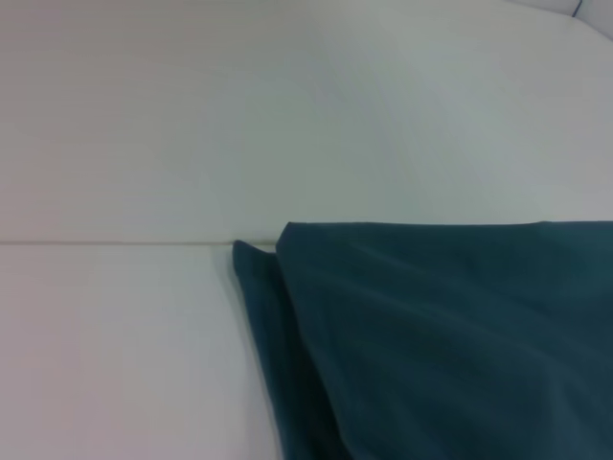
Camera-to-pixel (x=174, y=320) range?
~0.273 meters
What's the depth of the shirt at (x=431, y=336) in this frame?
~0.299 meters
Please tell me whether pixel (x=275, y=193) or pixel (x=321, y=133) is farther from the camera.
pixel (x=321, y=133)
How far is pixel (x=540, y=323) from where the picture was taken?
~0.340 meters
